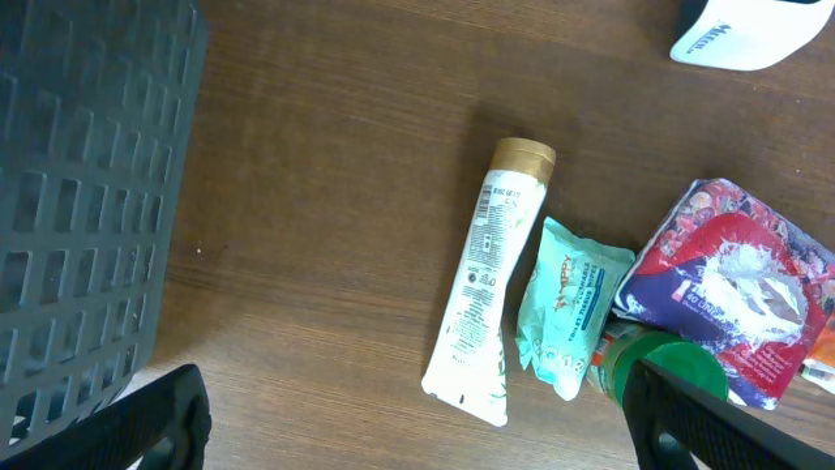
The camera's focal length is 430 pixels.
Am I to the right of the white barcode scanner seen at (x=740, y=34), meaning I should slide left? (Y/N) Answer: N
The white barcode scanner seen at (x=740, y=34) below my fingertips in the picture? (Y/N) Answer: N
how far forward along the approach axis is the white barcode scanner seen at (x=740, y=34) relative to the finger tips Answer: 11.2 inches
